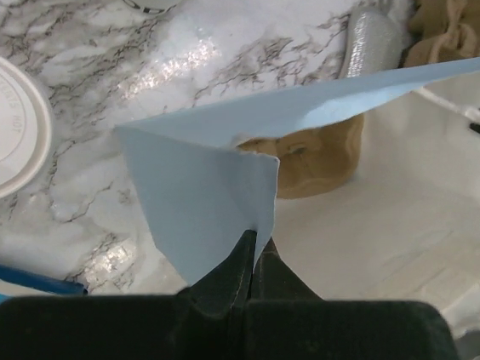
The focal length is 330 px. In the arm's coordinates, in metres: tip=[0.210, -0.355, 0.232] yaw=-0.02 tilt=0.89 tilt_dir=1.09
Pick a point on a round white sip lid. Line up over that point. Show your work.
Round white sip lid: pixel (25, 114)
Where the gripper would land: (163, 193)
Offset right in the picture ≈ -0.096 m
Offset up in the picture ≈ 0.060 m
Picture right, in the arm's axes = (cos(yaw), sin(yaw)) = (cos(-0.02), sin(-0.02)) = (1.000, -0.020)
Picture up, in the arm's axes = (-sin(yaw), cos(yaw)) = (0.020, 1.000)
Move = offset right · picture right + offset up · picture up = -0.096 · (1.000, -0.020) + 0.060 · (0.020, 1.000) = (-0.095, 0.062) m
Goal = tip + move = (0.210, -0.355) + (-0.095, 0.062) = (0.115, -0.293) m
Distance to move = √((-0.095)² + 0.062²) = 0.113 m
Lined up already (within 0.02 m)? 0.113 ≥ 0.02, so no
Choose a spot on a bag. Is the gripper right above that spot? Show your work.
Bag: pixel (435, 219)
Where the gripper would land: (163, 193)
Offset right in the picture ≈ 0.169 m
Offset up in the picture ≈ -0.012 m
Picture right, in the arm's axes = (cos(yaw), sin(yaw)) = (cos(-0.02), sin(-0.02)) = (1.000, -0.020)
Picture up, in the arm's axes = (-sin(yaw), cos(yaw)) = (0.020, 1.000)
Move = offset right · picture right + offset up · picture up = 0.169 · (1.000, -0.020) + (-0.012) · (0.020, 1.000) = (0.169, -0.015) m
Goal = tip + move = (0.210, -0.355) + (0.169, -0.015) = (0.379, -0.370) m
Distance to move = √(0.169² + (-0.015)²) = 0.170 m
Lined up (within 0.02 m)? 0.170 ≥ 0.02, so no
